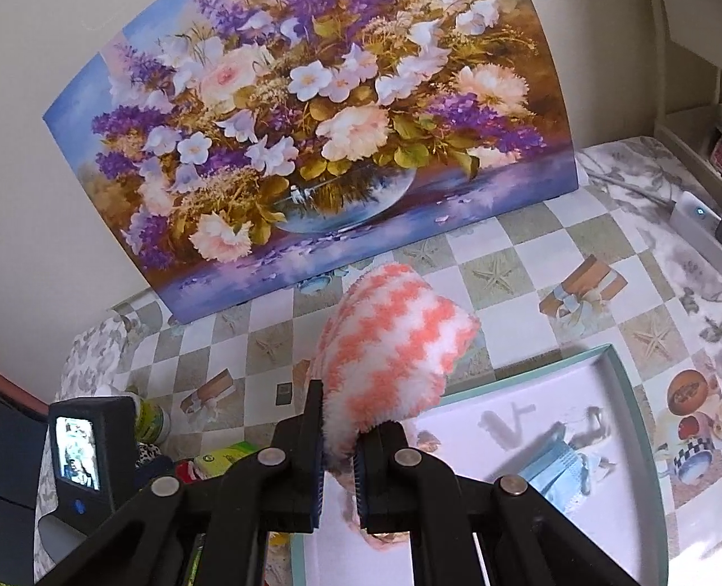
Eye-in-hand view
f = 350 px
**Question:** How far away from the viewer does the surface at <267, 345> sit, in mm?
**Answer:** 395

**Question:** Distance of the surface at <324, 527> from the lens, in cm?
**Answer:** 25

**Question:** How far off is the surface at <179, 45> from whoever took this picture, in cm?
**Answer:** 25

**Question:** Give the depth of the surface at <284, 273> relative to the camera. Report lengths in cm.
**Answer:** 42

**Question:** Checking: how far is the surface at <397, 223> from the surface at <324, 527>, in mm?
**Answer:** 322

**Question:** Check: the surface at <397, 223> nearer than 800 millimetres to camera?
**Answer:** Yes

